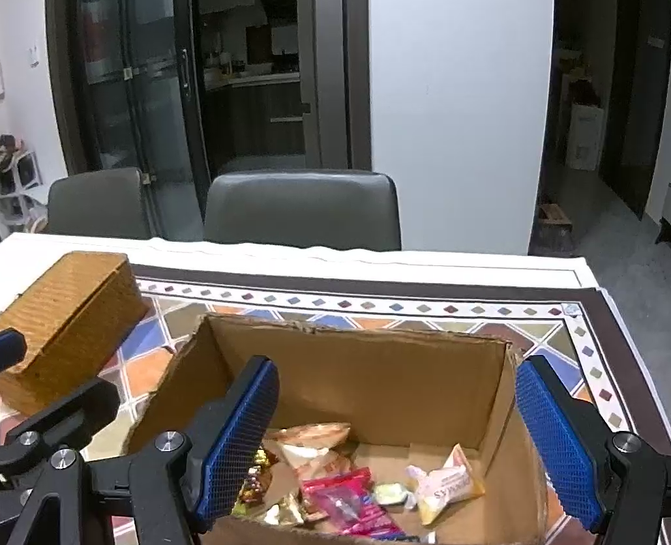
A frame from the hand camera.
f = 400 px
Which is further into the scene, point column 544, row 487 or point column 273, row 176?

point column 273, row 176

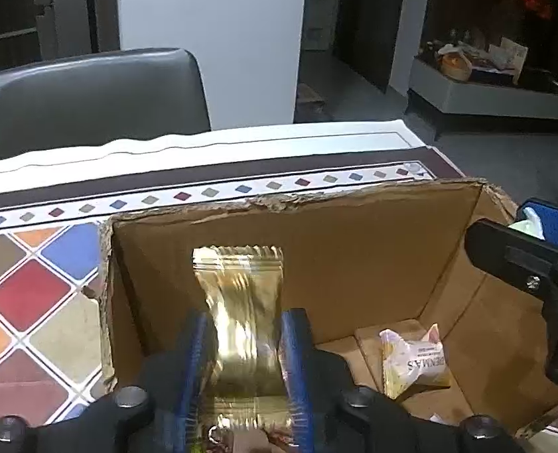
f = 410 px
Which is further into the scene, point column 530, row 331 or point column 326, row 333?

point column 326, row 333

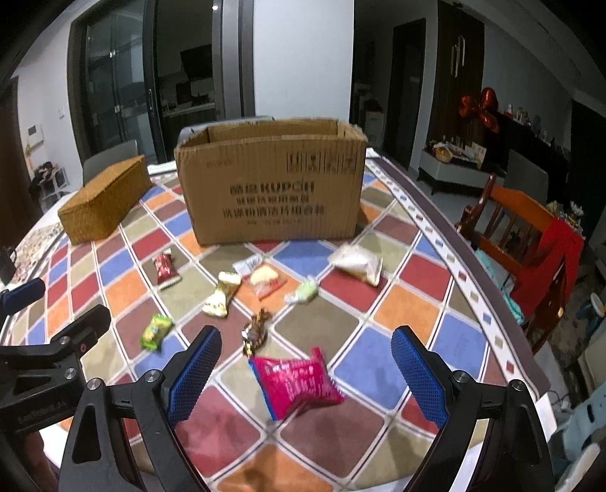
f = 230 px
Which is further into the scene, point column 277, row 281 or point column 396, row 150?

point column 396, row 150

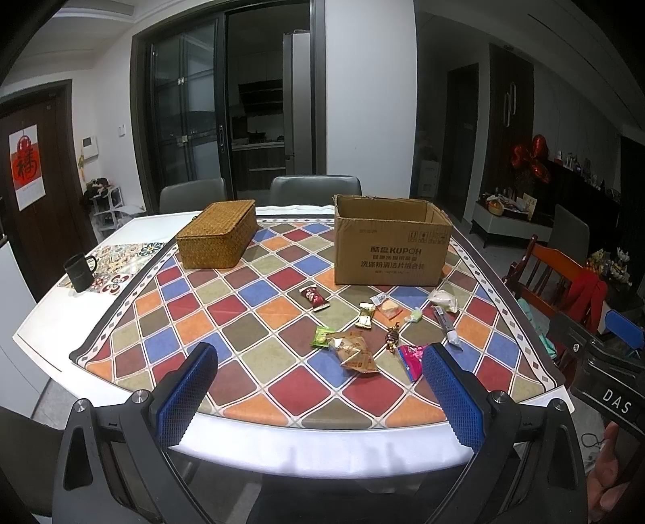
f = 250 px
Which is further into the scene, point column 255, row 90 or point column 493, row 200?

point column 255, row 90

